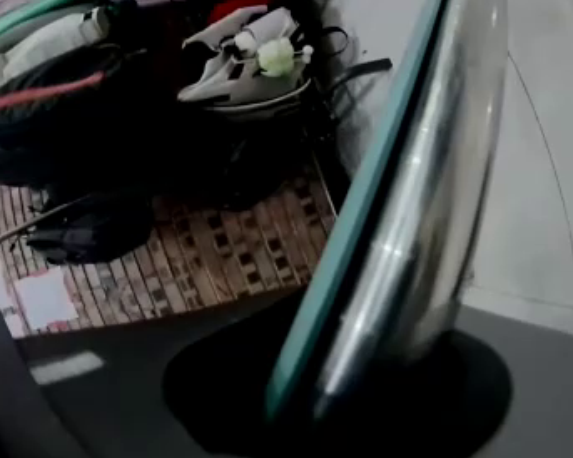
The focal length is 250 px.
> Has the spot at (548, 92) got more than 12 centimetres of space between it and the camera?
Yes
